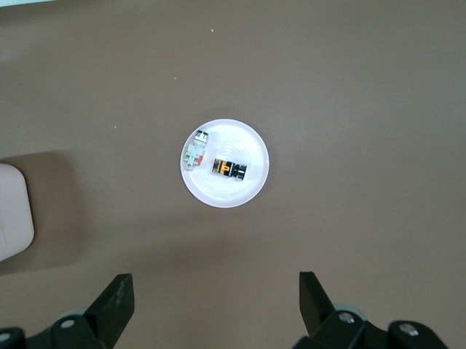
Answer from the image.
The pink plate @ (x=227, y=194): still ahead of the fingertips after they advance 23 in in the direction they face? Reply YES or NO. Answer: NO
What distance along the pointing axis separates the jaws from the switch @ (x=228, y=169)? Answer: 411 mm.
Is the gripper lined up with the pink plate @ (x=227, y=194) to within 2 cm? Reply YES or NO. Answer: NO
